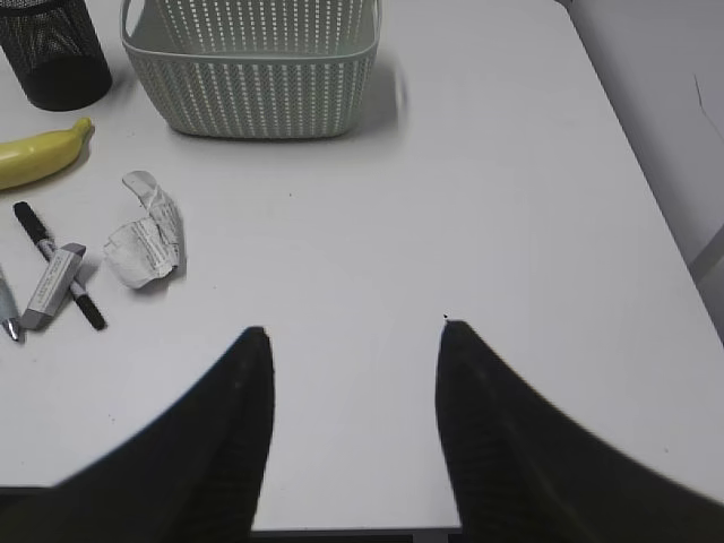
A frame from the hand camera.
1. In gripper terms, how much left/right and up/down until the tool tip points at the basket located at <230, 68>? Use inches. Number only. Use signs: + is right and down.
[-3.5, -1.0]
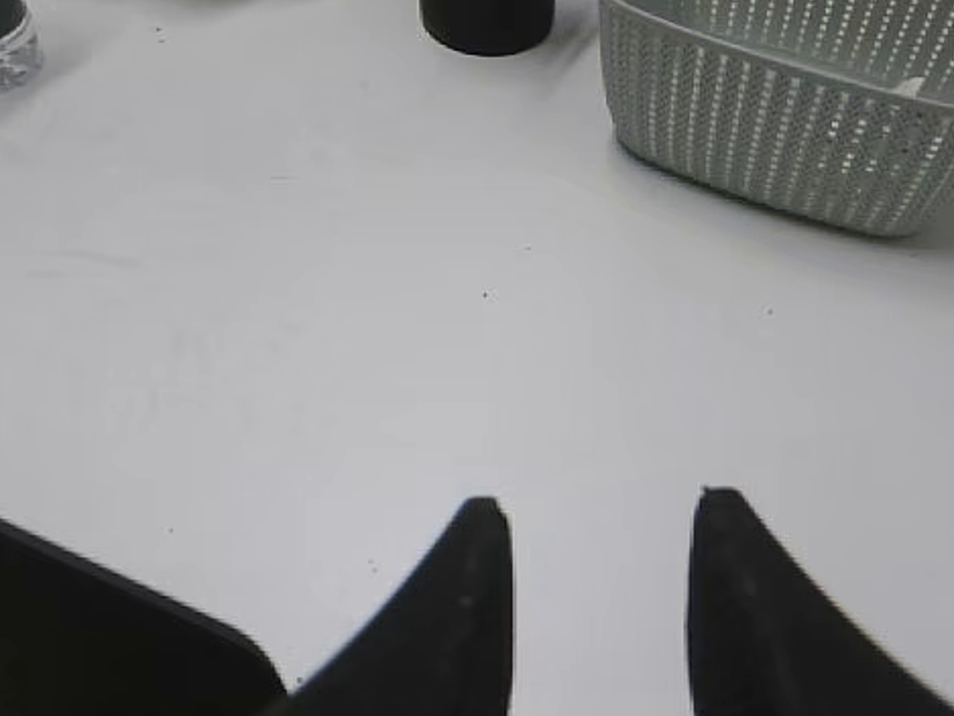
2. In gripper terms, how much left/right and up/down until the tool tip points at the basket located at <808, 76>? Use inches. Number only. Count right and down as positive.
[+3.5, -0.4]
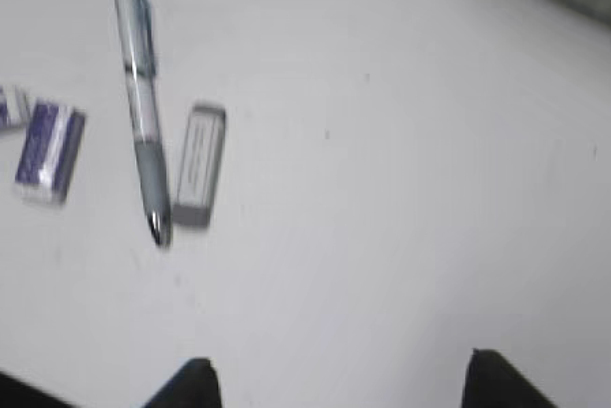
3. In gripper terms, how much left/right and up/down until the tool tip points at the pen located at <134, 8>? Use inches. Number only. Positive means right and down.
[-3.7, -2.1]
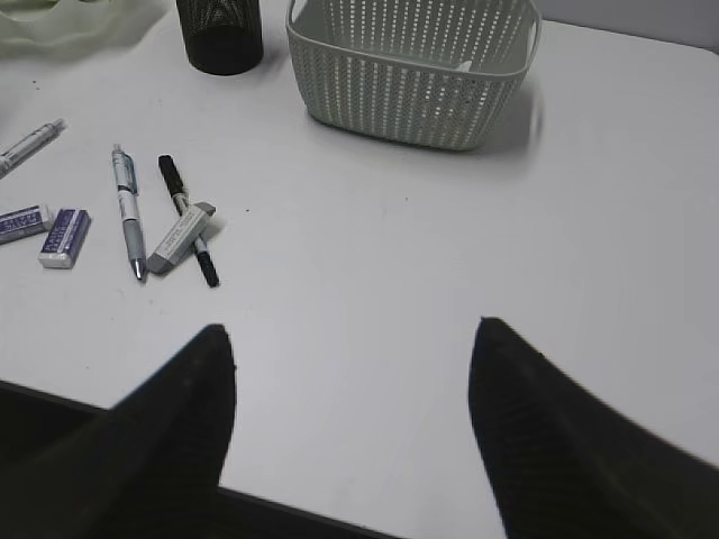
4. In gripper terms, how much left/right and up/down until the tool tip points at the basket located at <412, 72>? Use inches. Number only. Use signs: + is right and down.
[+1.9, -0.8]
